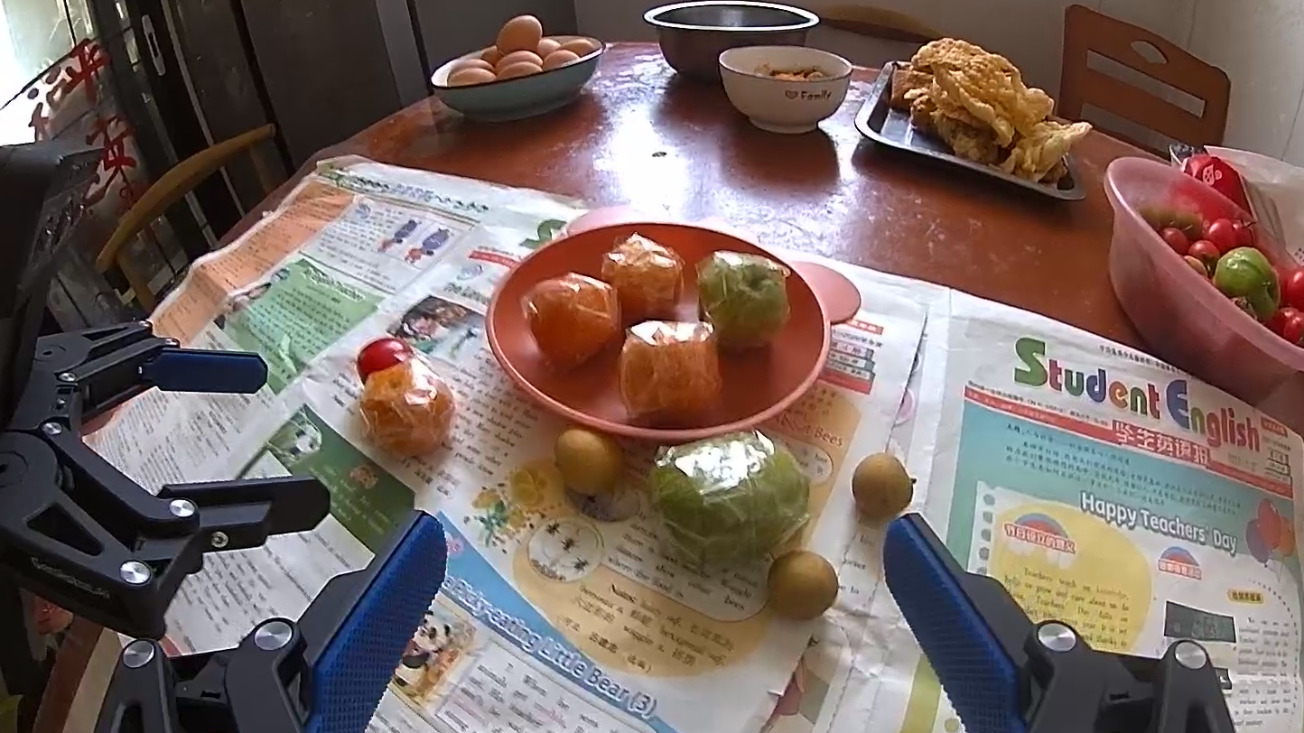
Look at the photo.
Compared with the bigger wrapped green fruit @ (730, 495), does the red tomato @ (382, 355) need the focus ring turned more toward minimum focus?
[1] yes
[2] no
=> 2
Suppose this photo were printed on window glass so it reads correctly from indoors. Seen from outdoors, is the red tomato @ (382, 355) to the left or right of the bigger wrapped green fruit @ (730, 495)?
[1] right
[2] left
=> 1
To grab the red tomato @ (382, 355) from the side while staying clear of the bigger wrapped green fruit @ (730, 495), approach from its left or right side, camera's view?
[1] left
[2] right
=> 1
